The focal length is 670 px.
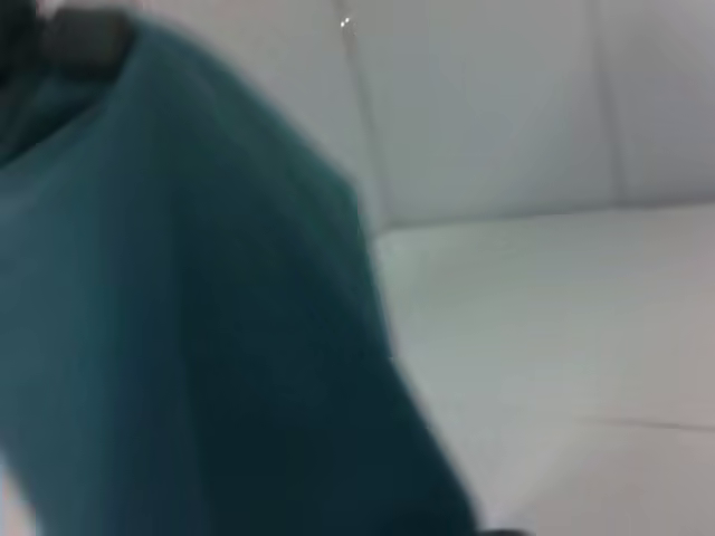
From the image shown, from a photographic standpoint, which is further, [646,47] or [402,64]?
[402,64]

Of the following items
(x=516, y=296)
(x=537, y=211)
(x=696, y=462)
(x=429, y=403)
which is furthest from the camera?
(x=537, y=211)

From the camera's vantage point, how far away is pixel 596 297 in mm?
654

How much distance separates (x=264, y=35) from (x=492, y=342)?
2.112 feet

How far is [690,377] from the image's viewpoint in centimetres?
44.9

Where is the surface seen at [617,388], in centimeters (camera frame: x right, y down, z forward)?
(17.0, 7.9, 45.9)

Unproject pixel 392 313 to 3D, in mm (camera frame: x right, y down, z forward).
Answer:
(32, 48, 759)

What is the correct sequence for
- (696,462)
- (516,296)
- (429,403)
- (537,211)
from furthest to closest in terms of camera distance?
(537,211), (516,296), (429,403), (696,462)

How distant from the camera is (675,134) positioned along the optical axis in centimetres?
88.7

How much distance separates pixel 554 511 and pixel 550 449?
0.062 meters

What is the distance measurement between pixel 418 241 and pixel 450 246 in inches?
3.95

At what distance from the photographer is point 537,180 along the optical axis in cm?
100.8

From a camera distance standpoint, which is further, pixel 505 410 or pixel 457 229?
pixel 457 229

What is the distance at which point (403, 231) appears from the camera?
117.2cm

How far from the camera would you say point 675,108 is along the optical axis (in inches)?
34.57

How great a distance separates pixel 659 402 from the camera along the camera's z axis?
0.426 m

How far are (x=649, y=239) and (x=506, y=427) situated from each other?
47.7cm

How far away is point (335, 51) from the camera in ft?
3.731

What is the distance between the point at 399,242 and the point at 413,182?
0.106m

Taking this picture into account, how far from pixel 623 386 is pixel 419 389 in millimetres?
151

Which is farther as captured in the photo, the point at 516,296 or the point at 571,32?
the point at 571,32

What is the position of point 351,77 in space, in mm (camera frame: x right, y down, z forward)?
(-21, -326, 1144)

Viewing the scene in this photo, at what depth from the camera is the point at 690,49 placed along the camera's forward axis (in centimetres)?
84.9
